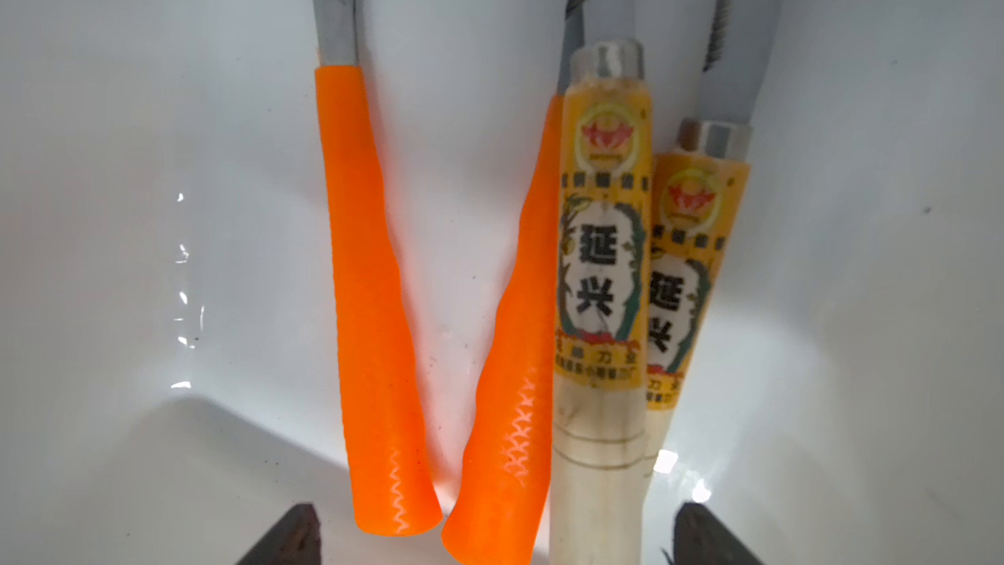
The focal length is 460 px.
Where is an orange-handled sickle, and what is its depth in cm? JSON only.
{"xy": [396, 506], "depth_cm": 14.8}
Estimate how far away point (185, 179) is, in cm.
16.1
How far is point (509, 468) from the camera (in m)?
0.14
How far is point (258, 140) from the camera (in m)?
0.15
